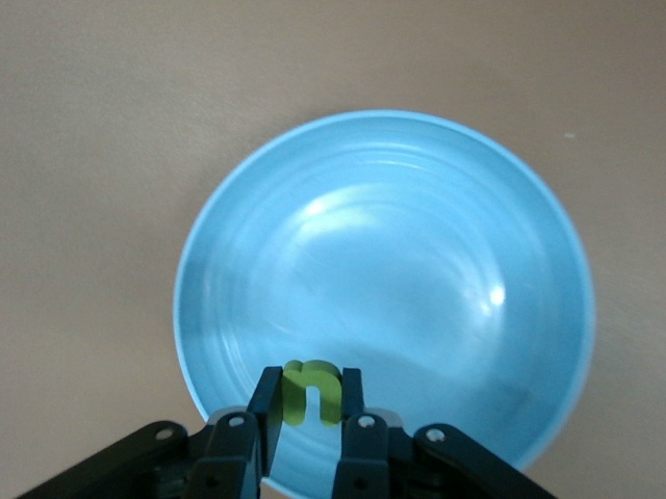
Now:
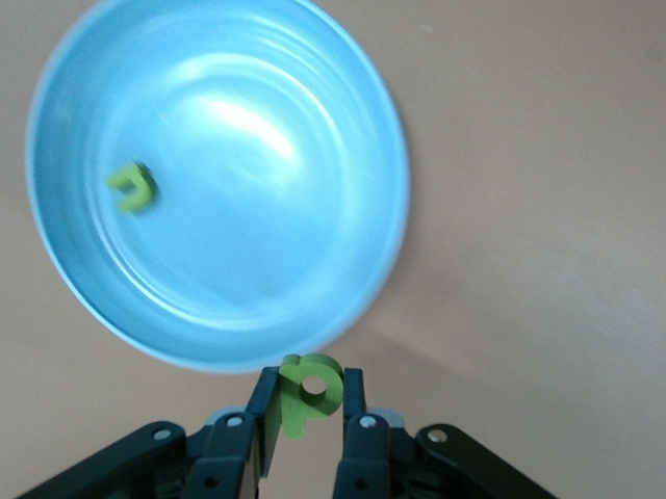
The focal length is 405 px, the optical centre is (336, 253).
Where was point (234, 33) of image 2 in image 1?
[376, 162]
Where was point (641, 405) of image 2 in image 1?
out of view
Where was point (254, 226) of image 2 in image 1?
[407, 351]
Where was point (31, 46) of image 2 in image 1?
[147, 192]
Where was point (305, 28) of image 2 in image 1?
[457, 153]
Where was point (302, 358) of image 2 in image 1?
moved
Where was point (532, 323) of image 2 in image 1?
out of view
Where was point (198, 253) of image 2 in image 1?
hidden
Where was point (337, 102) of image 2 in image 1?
[493, 220]
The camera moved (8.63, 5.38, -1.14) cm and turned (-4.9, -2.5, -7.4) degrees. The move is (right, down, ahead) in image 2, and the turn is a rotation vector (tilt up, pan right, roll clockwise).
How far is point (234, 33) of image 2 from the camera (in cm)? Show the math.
Same point in image 1: (376, 162)
Lens distortion: small
With the camera's turn undone = (376, 162) rotated by (4.9, 2.5, 7.4) degrees = (409, 132)
Disparity in x = 409 - 234 = 175 px
Pixels from centre = 409 - 336 = 73 px
Depth = (focal length × move right - pixels from centre × move ahead) / disparity = (405 × 8.63 - 73 × (-1.14)) / 175 = (3495.15 - (-83.22)) / 175 = 3578.37 / 175 = 20.4 cm
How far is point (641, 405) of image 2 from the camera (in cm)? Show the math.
Same point in image 1: out of view, so can't triangulate
Depth by eye ≈ 22.5 cm
